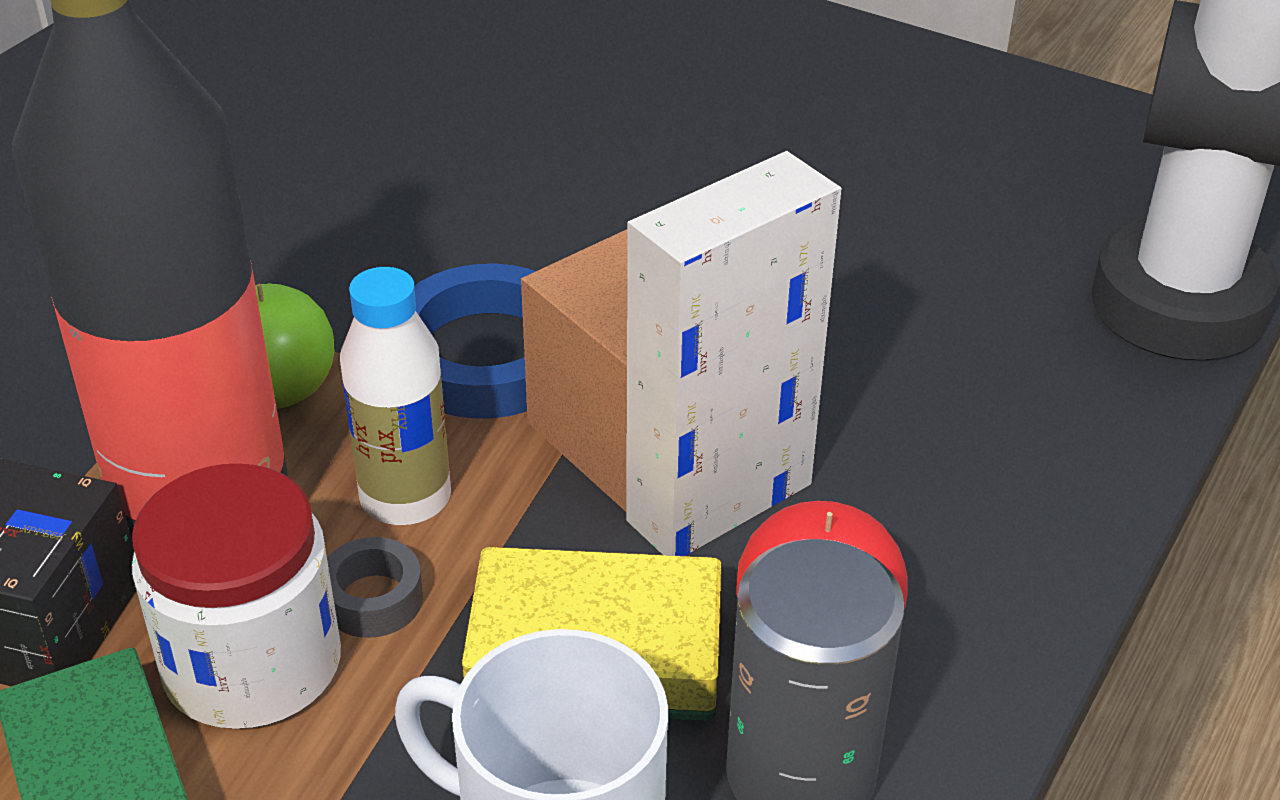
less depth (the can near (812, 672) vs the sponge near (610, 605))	The can.
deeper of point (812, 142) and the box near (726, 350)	Point (812, 142).
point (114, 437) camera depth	0.800 m.
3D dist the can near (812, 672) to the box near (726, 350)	0.181 m.
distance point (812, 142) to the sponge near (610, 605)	0.455 m.
